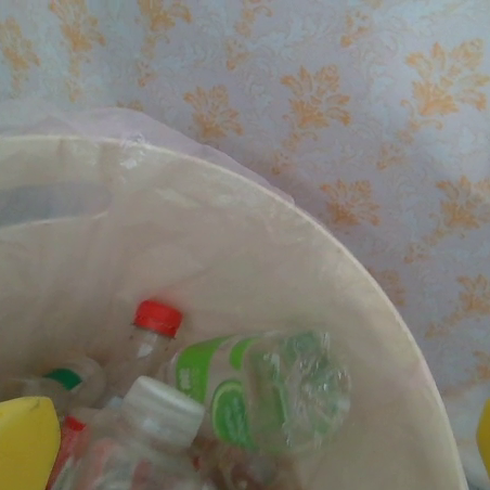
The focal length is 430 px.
How far is the fingertip position from the bin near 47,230? -> Something like 16.9 cm.
How far is the fingertip position from the green label near 230,416? -> Something like 13.4 cm.
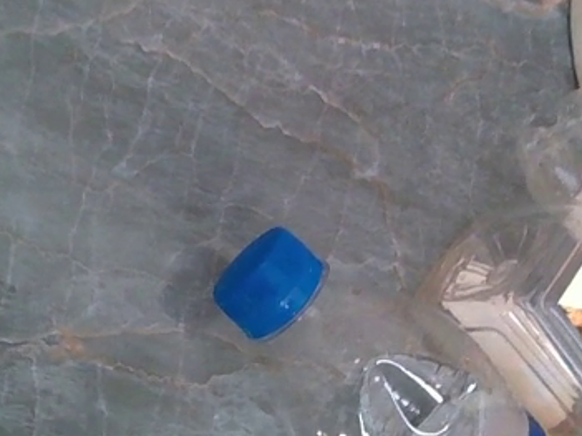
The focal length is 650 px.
How far is the fingertip position from the blue-labelled bottle? -> Something like 9.6 cm.
How far is the fingertip position from the blue cap? -> Something like 8.5 cm.
